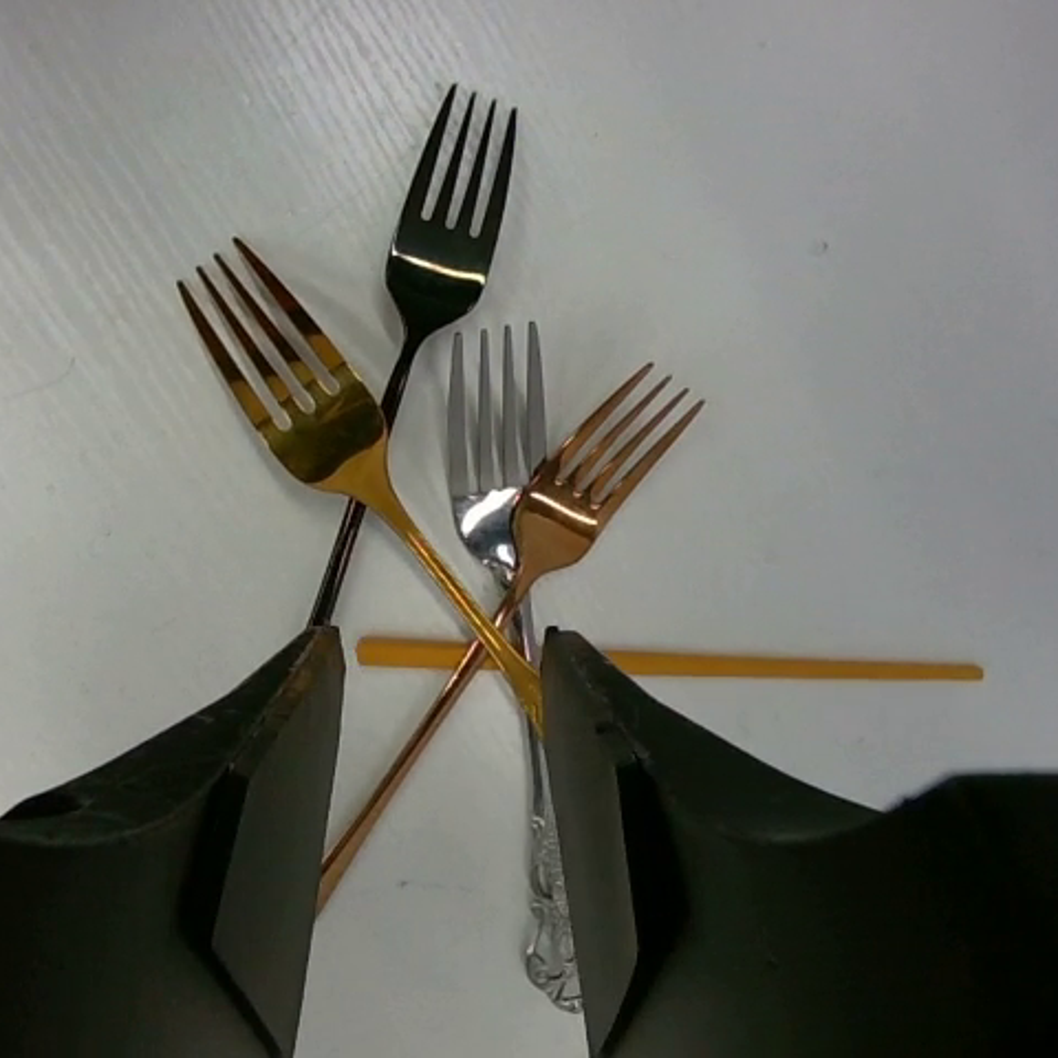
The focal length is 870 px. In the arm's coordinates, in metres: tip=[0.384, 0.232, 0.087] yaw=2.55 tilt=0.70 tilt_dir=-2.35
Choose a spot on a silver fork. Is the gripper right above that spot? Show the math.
Silver fork: pixel (486, 494)
Going straight down, the gripper lands at: (395, 550)
Offset right in the image ≈ 0.024 m
Offset up in the image ≈ 0.015 m
Image right, in the arm's axes = (cos(yaw), sin(yaw)) = (cos(2.55), sin(2.55)) = (-0.830, 0.558)
Image up, in the arm's axes = (-sin(yaw), cos(yaw)) = (-0.558, -0.830)
Move = offset right · image right + offset up · image up = 0.024 · (-0.830, 0.558) + 0.015 · (-0.558, -0.830) = (-0.028, 0.001) m
Goal = tip + move = (0.384, 0.232) + (-0.028, 0.001) = (0.356, 0.233) m
Length of the move = √((-0.028)² + 0.001²) = 0.028 m
Lined up (within 0.02 m)? 0.028 ≥ 0.02, so no
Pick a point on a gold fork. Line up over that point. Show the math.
Gold fork: pixel (329, 446)
Going straight down, the gripper lands at: (395, 550)
Offset right in the image ≈ -0.017 m
Offset up in the image ≈ 0.029 m
Image right, in the arm's axes = (cos(yaw), sin(yaw)) = (cos(2.55), sin(2.55)) = (-0.830, 0.558)
Image up, in the arm's axes = (-sin(yaw), cos(yaw)) = (-0.558, -0.830)
Move = offset right · image right + offset up · image up = -0.017 · (-0.830, 0.558) + 0.029 · (-0.558, -0.830) = (-0.002, -0.034) m
Goal = tip + move = (0.384, 0.232) + (-0.002, -0.034) = (0.382, 0.198) m
Length of the move = √((-0.002)² + (-0.034)²) = 0.034 m
Already lined up (within 0.02 m)? 0.034 ≥ 0.02, so no
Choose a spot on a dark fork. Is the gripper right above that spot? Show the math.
Dark fork: pixel (437, 263)
Going straight down, the gripper lands at: (395, 550)
Offset right in the image ≈ 0.011 m
Offset up in the image ≈ 0.072 m
Image right, in the arm's axes = (cos(yaw), sin(yaw)) = (cos(2.55), sin(2.55)) = (-0.830, 0.558)
Image up, in the arm's axes = (-sin(yaw), cos(yaw)) = (-0.558, -0.830)
Move = offset right · image right + offset up · image up = 0.011 · (-0.830, 0.558) + 0.072 · (-0.558, -0.830) = (-0.049, -0.054) m
Goal = tip + move = (0.384, 0.232) + (-0.049, -0.054) = (0.335, 0.178) m
Length of the move = √((-0.049)² + (-0.054)²) = 0.073 m
Lined up (within 0.02 m)? 0.073 ≥ 0.02, so no
